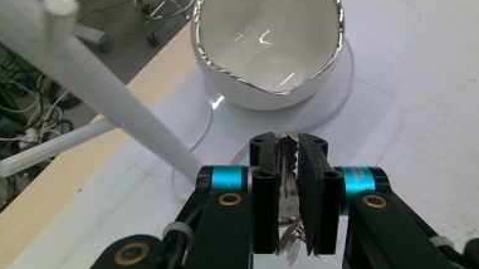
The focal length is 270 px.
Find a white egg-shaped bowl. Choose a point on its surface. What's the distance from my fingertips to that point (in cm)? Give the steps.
Where the fingertips would meet: at (283, 161), depth ~ 11.4 cm
White egg-shaped bowl: at (268, 34), depth ~ 29.2 cm
Ahead = object depth - fingertip depth = 29.2 - 11.4 = 17.8 cm
Right of the fingertips ~ -0.1 cm
Down from the fingertips ~ -12.4 cm
Straight-line distance = sqrt(ahead**2 + right**2 + down**2) = sqrt(17.8**2 + (-0.1)**2 + (-12.4)**2) = 21.7 cm
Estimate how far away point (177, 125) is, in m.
0.307
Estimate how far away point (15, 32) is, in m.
0.097
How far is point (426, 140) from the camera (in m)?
0.258
